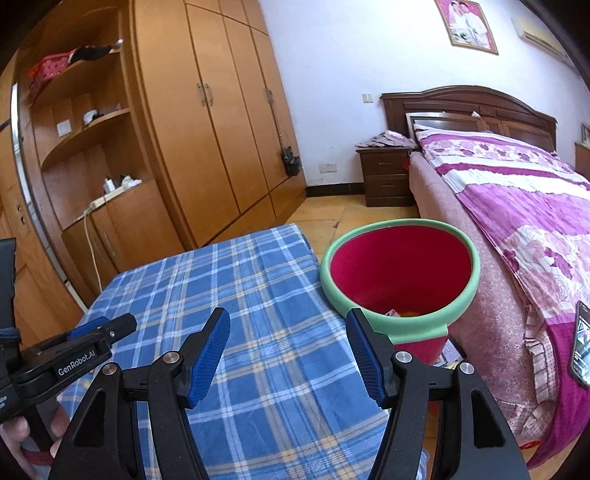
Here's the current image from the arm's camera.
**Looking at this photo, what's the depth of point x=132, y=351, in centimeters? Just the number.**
28.7

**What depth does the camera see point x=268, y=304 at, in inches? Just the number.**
13.1

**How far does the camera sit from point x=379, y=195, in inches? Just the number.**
70.0

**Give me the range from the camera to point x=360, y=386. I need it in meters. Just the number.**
0.192

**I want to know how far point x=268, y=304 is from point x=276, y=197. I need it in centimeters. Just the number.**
151.0

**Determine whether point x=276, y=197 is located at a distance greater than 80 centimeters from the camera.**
Yes

